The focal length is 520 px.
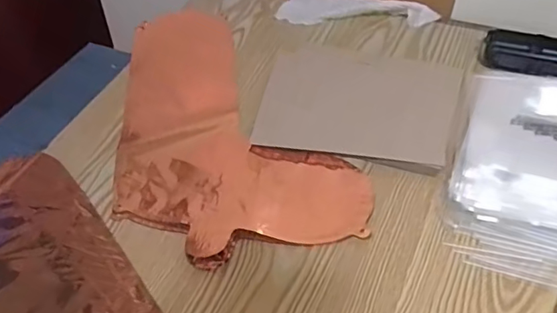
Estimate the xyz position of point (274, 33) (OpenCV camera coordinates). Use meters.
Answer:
(-0.009, -0.164, 0.723)

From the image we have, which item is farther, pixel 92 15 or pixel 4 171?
pixel 92 15

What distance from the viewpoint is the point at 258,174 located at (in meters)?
0.53

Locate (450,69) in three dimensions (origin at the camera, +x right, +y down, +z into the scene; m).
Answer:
(0.198, -0.100, 0.648)

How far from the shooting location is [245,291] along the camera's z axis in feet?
1.43

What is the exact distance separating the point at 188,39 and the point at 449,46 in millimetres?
333

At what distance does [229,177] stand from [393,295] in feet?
0.63

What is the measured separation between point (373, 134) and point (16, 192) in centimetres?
38.0

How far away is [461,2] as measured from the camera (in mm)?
732

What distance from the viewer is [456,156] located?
53.9cm

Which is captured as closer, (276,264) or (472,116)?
(276,264)

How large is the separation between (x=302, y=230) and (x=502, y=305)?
0.17 metres

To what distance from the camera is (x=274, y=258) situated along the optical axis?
0.46 metres

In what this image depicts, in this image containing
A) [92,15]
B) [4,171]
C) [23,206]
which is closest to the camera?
[23,206]

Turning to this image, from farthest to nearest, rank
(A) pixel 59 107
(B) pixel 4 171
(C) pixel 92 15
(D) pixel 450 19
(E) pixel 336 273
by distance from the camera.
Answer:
(C) pixel 92 15 → (D) pixel 450 19 → (A) pixel 59 107 → (B) pixel 4 171 → (E) pixel 336 273

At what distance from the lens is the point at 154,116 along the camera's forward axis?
1.936 feet

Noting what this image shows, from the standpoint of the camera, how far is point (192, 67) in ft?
2.16

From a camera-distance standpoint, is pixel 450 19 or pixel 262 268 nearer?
pixel 262 268

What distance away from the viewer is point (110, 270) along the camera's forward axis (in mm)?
446

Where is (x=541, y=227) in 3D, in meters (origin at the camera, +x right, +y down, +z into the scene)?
(0.226, 0.063, 0.480)

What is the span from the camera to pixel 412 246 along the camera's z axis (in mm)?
468

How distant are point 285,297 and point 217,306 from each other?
57mm

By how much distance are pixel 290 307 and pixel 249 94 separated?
0.29m
